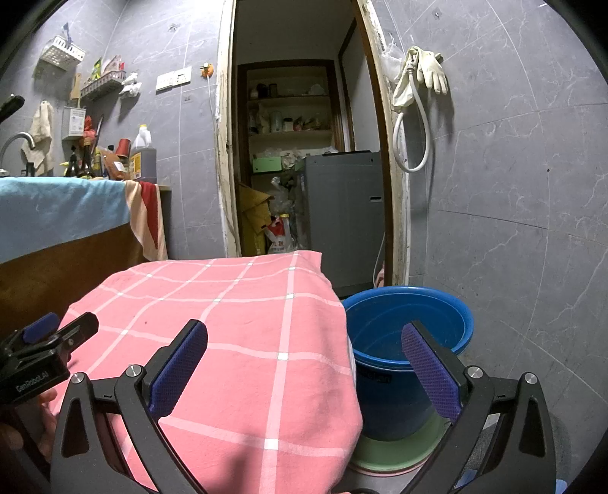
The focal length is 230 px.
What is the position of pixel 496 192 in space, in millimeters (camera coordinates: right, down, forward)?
(576, -178, 492)

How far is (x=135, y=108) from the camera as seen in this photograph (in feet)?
2.287

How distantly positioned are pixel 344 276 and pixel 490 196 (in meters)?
0.944

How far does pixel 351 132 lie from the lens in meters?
1.809

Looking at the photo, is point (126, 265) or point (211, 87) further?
point (211, 87)

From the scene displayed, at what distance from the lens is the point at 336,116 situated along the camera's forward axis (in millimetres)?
1900

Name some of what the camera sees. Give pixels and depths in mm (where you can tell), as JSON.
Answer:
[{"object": "green basin", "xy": [399, 452]}, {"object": "grey washing machine", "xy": [342, 213], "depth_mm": 1270}, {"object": "blue bucket", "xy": [380, 326], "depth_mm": 511}, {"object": "hose", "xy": [427, 132], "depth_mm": 719}]

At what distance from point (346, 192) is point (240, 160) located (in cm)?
116.7

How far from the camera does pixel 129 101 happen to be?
0.682 metres

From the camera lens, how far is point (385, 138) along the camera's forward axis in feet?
2.969

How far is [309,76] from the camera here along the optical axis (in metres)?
1.861

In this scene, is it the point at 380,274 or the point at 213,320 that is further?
the point at 380,274

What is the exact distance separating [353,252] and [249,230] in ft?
2.859

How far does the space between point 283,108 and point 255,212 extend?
43.56 inches

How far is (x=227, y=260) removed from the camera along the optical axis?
0.565 meters

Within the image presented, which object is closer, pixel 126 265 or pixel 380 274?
pixel 126 265

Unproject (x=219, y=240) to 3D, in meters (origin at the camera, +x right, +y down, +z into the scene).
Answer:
(-0.324, -0.049, 0.882)

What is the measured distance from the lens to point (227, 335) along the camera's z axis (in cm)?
24.0
